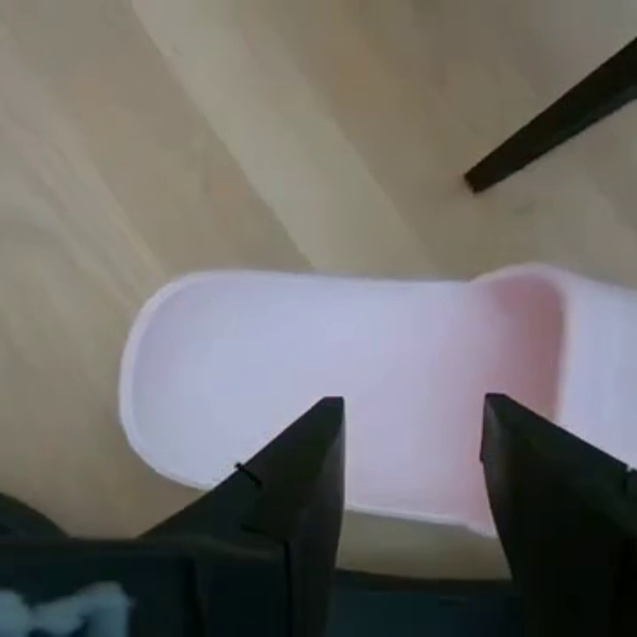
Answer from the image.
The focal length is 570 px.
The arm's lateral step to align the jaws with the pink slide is 2.5 centimeters right.
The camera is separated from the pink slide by 23.4 centimeters.
